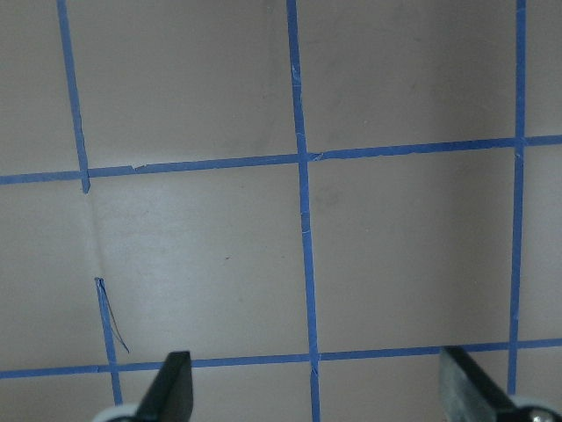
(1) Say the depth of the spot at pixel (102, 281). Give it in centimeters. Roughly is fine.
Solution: Approx. 48 centimeters
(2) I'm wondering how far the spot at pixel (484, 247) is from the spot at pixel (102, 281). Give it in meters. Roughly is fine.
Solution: Approx. 0.45 meters
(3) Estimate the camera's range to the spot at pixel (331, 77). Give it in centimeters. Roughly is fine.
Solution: Approx. 44 centimeters
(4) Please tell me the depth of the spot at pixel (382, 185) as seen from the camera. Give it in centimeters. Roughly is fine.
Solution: Approx. 46 centimeters
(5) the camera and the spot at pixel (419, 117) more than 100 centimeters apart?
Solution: No
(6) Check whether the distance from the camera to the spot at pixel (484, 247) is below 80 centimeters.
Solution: Yes
